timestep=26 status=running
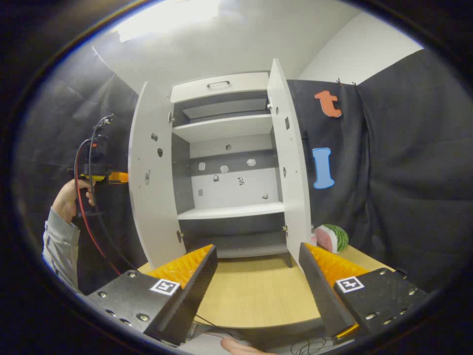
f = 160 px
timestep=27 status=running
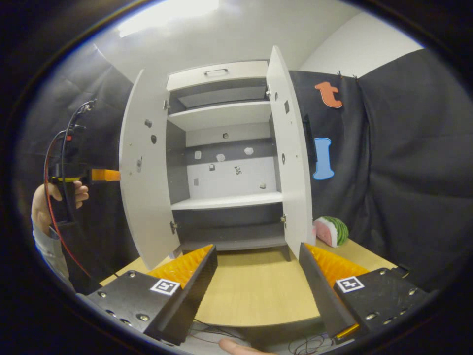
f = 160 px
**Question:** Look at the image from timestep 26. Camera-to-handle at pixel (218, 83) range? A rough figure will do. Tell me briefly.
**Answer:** Maybe 25 inches.

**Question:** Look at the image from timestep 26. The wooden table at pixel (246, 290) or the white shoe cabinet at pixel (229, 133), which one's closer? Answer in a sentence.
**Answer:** The wooden table is closer.

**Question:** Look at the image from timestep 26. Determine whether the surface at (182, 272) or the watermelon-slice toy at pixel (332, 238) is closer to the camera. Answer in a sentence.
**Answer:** The surface at (182, 272) is closer.

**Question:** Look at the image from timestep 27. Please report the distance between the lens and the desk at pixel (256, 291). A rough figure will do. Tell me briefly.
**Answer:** Close to 18 inches.

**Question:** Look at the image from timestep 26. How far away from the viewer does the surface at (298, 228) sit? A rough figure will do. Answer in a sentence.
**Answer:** It's about 17 inches away.

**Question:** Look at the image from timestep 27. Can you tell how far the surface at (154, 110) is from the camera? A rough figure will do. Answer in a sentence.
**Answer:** It's about 20 inches away.

